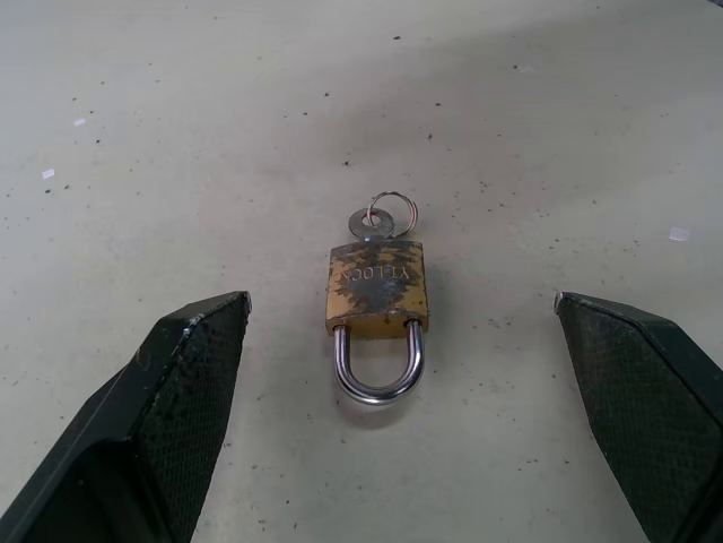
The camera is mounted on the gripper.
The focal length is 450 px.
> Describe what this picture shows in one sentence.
A worn brass-coloured padlock with a key and ring in it lies on a speckled pale surface between two black gripper fingers.
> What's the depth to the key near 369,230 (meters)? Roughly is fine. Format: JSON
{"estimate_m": 0.12}
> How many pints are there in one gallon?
Eight pints
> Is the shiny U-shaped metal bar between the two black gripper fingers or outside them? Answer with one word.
Between
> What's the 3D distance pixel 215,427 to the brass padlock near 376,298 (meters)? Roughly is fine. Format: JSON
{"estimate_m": 0.04}
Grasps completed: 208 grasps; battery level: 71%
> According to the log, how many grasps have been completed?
208 grasps have been completed.
